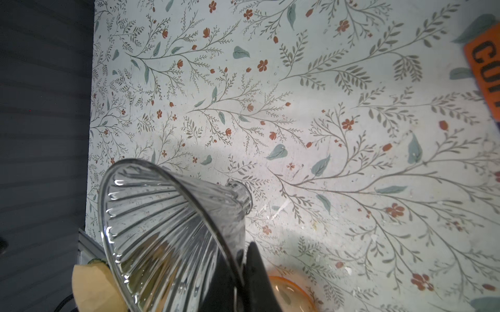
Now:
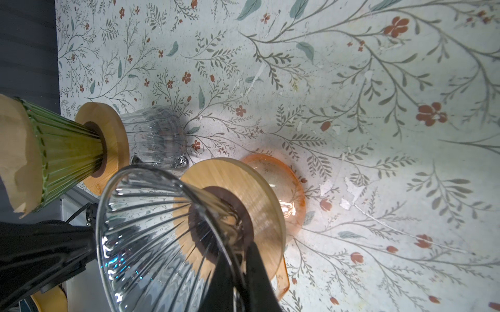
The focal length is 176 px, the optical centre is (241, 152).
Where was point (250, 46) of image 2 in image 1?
[277, 182]
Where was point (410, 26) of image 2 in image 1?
[405, 213]
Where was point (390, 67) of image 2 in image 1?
[390, 237]
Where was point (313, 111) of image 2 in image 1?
[329, 250]
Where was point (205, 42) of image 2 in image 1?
[237, 165]
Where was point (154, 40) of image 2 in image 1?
[189, 147]
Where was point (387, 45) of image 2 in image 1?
[388, 220]
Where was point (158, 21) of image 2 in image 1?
[194, 134]
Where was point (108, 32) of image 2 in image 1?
[144, 124]
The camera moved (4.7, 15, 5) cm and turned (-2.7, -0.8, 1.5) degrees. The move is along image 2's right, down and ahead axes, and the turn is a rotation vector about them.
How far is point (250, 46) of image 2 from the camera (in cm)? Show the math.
Same point in image 1: (277, 182)
Lens distortion: small, but non-square pixels can throw off triangulation
Estimated depth ≈ 21.4 cm
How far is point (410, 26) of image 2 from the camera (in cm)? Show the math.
Same point in image 1: (405, 213)
Lens distortion: small, but non-square pixels can throw off triangulation
Estimated depth ≈ 14.7 cm
